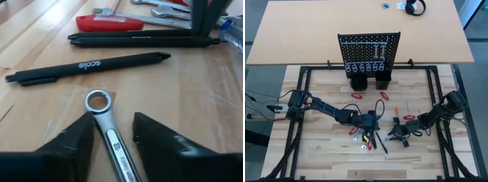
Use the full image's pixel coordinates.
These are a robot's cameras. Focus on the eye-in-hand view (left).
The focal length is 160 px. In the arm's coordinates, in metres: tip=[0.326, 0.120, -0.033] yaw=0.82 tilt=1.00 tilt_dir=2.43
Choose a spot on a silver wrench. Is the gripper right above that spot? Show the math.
Silver wrench: at (109, 132)
Going straight down, the gripper lands at: (114, 119)
Gap right in the image ~ -0.005 m
Gap up in the image ~ -0.014 m
Image right, in the arm's axes = (cos(yaw), sin(yaw)) = (cos(0.82), sin(0.82)) = (0.682, 0.731)
Image up, in the arm's axes = (-sin(yaw), cos(yaw)) = (-0.731, 0.682)
Move = gap right * image right + gap up * image up = -0.005 * (0.682, 0.731) + (-0.014) * (-0.731, 0.682) = (0.007, -0.013) m
New position = tip + move = (0.326, 0.120) + (0.007, -0.013) = (0.333, 0.107) m
Length of the move = sqrt(0.007**2 + (-0.013)**2) = 0.015 m
Lined up (within 0.02 m)? 0.015 < 0.02, so yes
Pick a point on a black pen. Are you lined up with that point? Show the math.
Black pen: at (86, 67)
Going straight down, the gripper lands at: (114, 119)
Gap right in the image ~ -0.021 m
Gap up in the image ~ 0.043 m
Image right, in the arm's axes = (cos(yaw), sin(yaw)) = (cos(0.82), sin(0.82)) = (0.682, 0.731)
Image up, in the arm's axes = (-sin(yaw), cos(yaw)) = (-0.731, 0.682)
Move = gap right * image right + gap up * image up = -0.021 * (0.682, 0.731) + 0.043 * (-0.731, 0.682) = (-0.046, 0.014) m
New position = tip + move = (0.326, 0.120) + (-0.046, 0.014) = (0.280, 0.134) m
Length of the move = sqrt((-0.046)**2 + 0.014**2) = 0.048 m
Lined up (within 0.02 m)? 0.048 >= 0.02, so no
